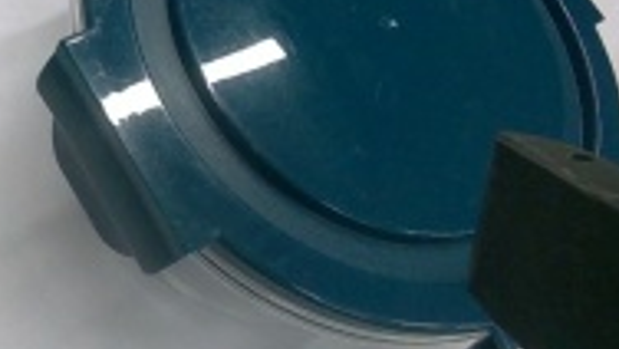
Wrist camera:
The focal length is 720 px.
**the surface at (136, 120) or the lid located at (357, 54) nearer to camera**
surface at (136, 120)

**Depth to the surface at (27, 189), please. I need it in centimeters. Just the number.**
18.8

**What's the straight distance from the lid located at (357, 54) over to the surface at (548, 133) in centimeters? Just the number.**
5.5

